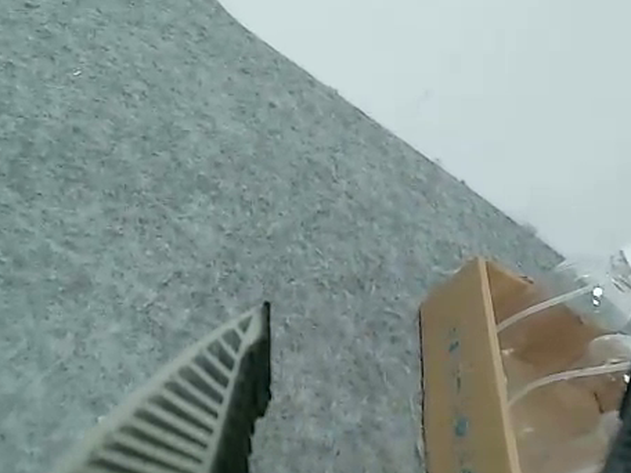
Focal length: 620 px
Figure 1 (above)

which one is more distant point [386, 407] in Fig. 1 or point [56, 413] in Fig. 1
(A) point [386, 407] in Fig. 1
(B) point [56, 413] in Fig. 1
(A) point [386, 407] in Fig. 1
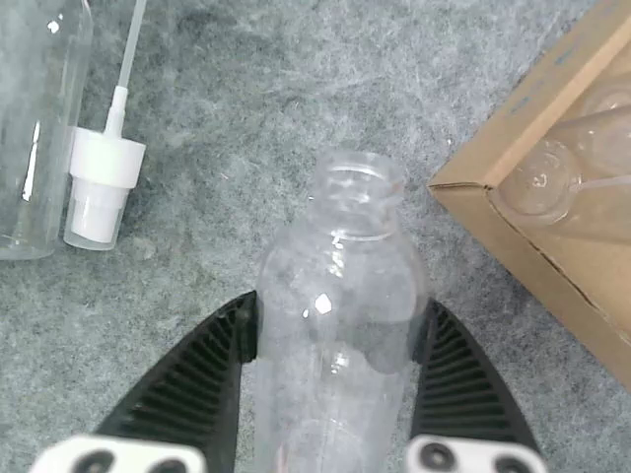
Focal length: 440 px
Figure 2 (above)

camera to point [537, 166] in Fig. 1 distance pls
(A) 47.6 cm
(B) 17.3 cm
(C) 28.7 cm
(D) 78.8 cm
(A) 47.6 cm
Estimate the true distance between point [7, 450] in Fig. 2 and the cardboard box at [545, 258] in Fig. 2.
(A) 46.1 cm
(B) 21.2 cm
(B) 21.2 cm
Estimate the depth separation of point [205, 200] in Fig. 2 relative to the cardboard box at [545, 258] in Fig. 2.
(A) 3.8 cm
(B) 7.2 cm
(A) 3.8 cm
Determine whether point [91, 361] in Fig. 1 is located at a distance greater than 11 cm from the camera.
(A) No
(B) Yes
(B) Yes
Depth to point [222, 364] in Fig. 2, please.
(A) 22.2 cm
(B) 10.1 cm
(B) 10.1 cm
